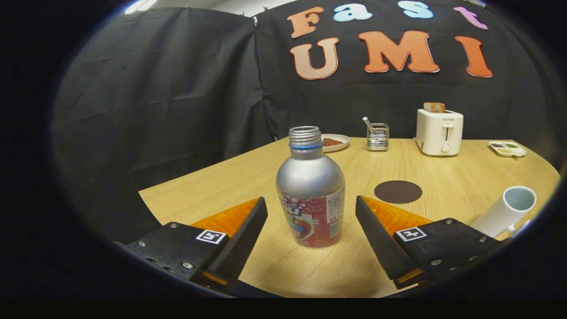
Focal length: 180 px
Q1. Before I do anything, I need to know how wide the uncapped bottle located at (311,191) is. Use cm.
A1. 6.8 cm

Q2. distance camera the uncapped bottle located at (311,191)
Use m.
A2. 0.158 m

